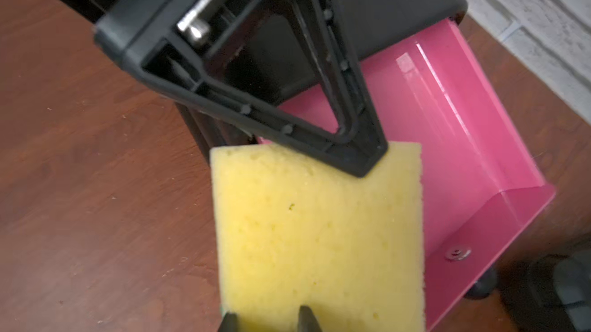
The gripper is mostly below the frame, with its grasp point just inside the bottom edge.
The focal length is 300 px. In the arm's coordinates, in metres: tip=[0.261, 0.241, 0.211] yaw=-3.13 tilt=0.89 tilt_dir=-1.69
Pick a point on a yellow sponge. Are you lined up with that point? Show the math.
Yellow sponge: pixel (318, 231)
Going straight down, the gripper lands at: (272, 327)
Offset right in the picture ≈ 0.011 m
Offset up in the picture ≈ 0.025 m
Picture right, in the arm's axes = (cos(yaw), sin(yaw)) = (cos(-3.13), sin(-3.13)) = (-1.000, -0.012)
Picture up, in the arm's axes = (-sin(yaw), cos(yaw)) = (0.012, -1.000)
Move = offset right × picture right + offset up × picture up = 0.011 × (-1.000, -0.012) + 0.025 × (0.012, -1.000) = (-0.011, -0.025) m
Goal = tip + move = (0.261, 0.241) + (-0.011, -0.025) = (0.250, 0.216) m
Distance to move = √((-0.011)² + (-0.025)²) = 0.027 m
Lined up (within 0.02 m)? 0.027 ≥ 0.02, so no
